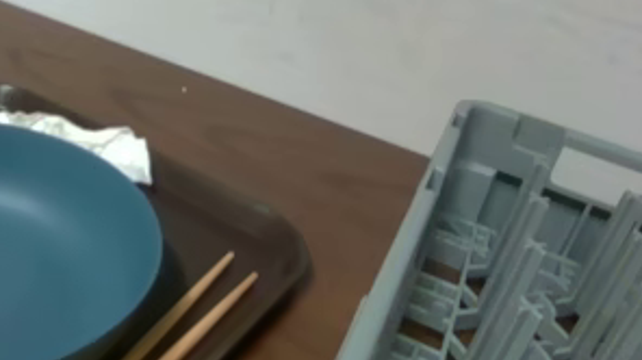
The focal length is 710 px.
Prompt: depth check: the spot at (458, 289) vs the spot at (393, 116), which is farther
Use a full sentence.
Response: Comparing the spot at (393, 116) and the spot at (458, 289), the more distant object is the spot at (393, 116).

Prompt: distance from camera to the spot at (252, 280) (inches)? Round it. Use a full sentence.
Response: The range from the camera to the spot at (252, 280) is 16 inches.

Prompt: What's the distance to the spot at (473, 230) from the camera position (inches)? Round it. Use a full sentence.
Response: The z-distance from the camera to the spot at (473, 230) is 20 inches.

Prompt: Say the depth of the spot at (638, 241). (in inches) Round it. Use a full sentence.
Response: Measured from the camera, the spot at (638, 241) is 16 inches away.

Prompt: Quick one: depth of the spot at (76, 98) (inches)? Round it. Use a full sentence.
Response: The camera depth at the spot at (76, 98) is 22 inches.

Prompt: How far away from the viewer does the spot at (606, 239) sit (inches)? Round it. Use a full sentence.
Response: The z-distance from the camera to the spot at (606, 239) is 18 inches.

Prompt: Between the spot at (252, 280) and the spot at (473, 230), what's the distance (inches)? Round it. Use a full sentence.
Response: A straight line from the spot at (252, 280) to the spot at (473, 230) would be 7 inches long.

